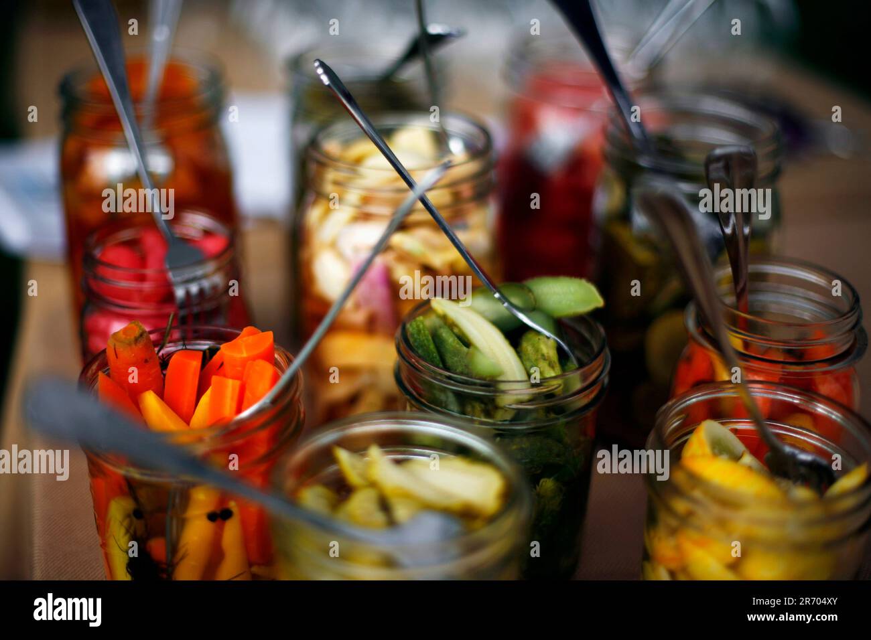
Question: what depth is the silver spoon located at 174,460 at
Answer: 408 mm

Question: distance from the jar of pickled cucumber located at 649,254 to the sliced green cucumber located at 484,341?
Answer: 139 mm

Question: what length is the jar rim located at 427,426
Answer: 77 mm

Question: Figure out the length of the jar of pickled cucumber located at 649,254.
Answer: 166 mm

Question: How wide do my fingers need to spread to hold the sliced green cucumber located at 484,341?
Answer: 23 mm

Question: is the orange carrot stick located at 183,382 thinner than 28 mm across
Write 1 for yes and 0 for no.
Answer: 1

